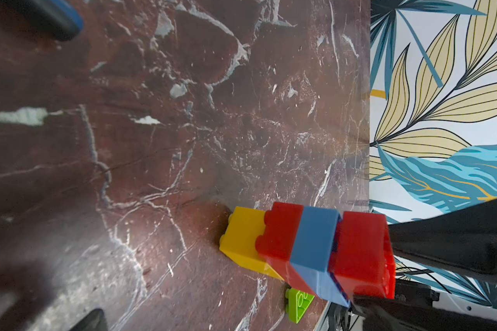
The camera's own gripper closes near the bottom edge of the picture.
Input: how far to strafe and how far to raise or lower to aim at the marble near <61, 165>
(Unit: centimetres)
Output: left by 7 / up by 4
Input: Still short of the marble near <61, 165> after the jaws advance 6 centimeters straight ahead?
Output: no
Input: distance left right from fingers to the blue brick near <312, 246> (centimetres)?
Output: right by 4
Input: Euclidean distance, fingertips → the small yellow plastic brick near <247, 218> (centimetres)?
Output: 8
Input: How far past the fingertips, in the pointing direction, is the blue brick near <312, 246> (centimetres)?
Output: 4
